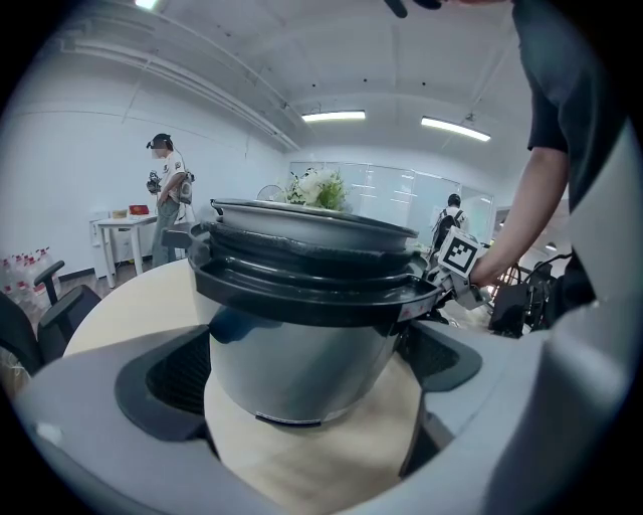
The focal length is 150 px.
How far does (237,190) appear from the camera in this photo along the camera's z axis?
3005 millimetres

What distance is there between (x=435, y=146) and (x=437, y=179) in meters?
0.807

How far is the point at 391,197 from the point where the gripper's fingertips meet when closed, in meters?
3.780

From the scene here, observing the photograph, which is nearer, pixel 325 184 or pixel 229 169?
pixel 325 184

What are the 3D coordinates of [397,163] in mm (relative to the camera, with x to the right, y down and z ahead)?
(1853, -2114, 2933)

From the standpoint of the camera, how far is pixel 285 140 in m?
3.165

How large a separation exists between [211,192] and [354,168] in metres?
3.225

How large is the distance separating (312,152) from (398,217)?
2811 millimetres

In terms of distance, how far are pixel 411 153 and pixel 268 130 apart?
3.272 m

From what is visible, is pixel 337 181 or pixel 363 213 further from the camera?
pixel 363 213

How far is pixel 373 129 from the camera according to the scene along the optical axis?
2.903 m

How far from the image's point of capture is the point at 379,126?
111.14 inches

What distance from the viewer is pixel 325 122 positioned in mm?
3270

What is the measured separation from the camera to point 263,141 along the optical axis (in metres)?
3.179

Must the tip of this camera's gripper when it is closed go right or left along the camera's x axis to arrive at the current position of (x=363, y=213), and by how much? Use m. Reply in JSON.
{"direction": "right", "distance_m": 1.116}

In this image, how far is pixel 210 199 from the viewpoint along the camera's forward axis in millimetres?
2369

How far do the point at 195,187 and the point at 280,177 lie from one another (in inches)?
98.37

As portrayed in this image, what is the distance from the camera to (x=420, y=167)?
2.746 m

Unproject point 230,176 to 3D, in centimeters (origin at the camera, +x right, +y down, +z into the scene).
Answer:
(-183.1, -166.4, 273.6)

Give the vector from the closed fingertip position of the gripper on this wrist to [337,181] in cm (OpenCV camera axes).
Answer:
(4.3, -24.0, 24.9)

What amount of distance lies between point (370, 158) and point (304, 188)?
372.2 centimetres

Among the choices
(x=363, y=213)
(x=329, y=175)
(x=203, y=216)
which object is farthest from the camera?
(x=363, y=213)

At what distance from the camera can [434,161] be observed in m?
2.574

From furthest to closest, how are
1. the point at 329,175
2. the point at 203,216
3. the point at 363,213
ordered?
the point at 363,213 → the point at 203,216 → the point at 329,175

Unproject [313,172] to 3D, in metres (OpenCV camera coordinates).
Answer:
(-0.008, -0.213, 0.362)
